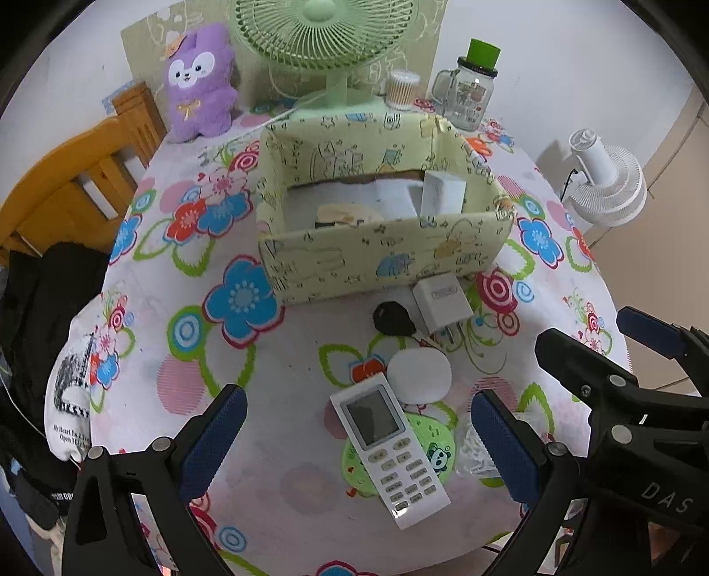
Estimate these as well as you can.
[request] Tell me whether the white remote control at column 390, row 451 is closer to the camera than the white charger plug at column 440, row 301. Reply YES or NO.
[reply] YES
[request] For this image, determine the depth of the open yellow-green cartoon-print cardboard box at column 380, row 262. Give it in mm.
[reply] 200 millimeters
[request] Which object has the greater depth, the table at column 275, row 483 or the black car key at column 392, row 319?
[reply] the black car key
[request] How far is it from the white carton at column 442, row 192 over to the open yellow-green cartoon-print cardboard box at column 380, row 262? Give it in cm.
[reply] 10.2 centimeters
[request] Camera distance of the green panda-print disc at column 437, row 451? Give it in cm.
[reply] 19.5 centimeters
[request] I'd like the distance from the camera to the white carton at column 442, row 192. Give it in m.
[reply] 0.230 meters
